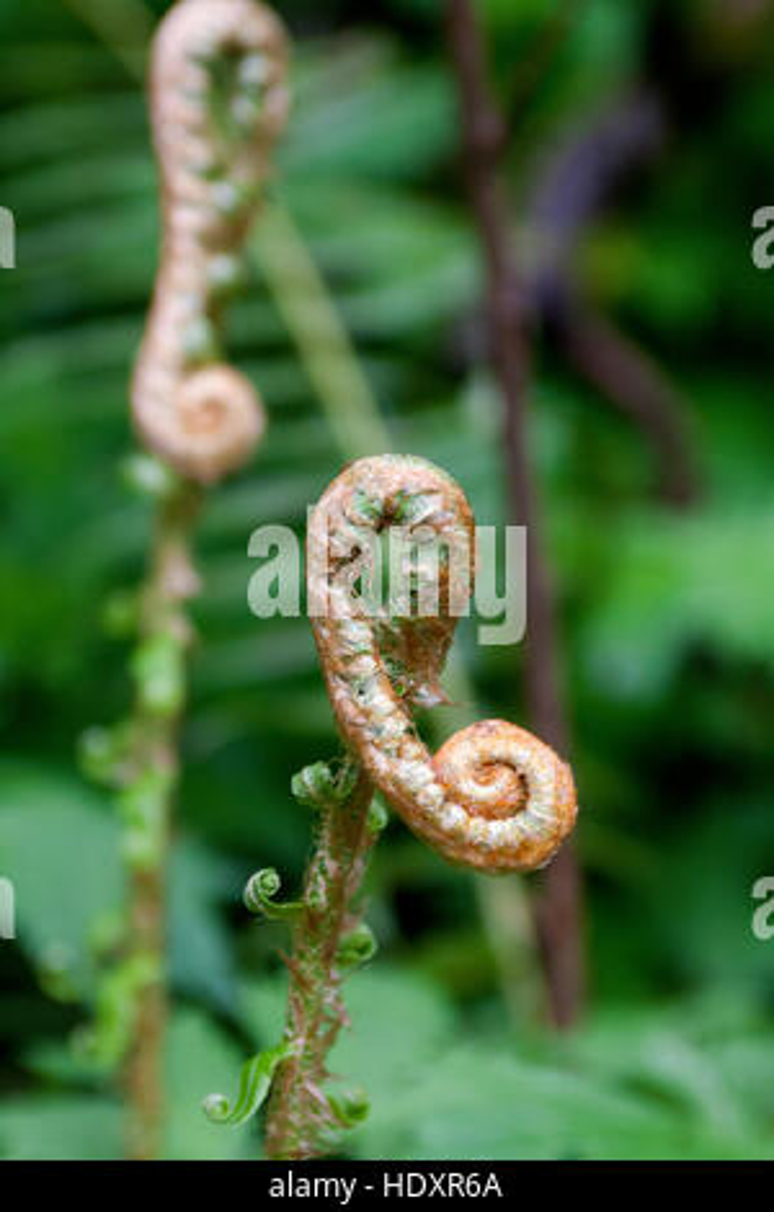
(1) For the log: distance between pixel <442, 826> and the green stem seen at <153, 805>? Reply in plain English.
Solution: Estimated: 100mm.
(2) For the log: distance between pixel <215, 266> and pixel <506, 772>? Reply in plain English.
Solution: Estimated: 111mm.
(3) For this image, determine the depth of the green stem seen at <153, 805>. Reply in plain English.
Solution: It's roughly 335mm from the lens.
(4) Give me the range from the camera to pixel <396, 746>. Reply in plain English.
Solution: Close to 241mm.
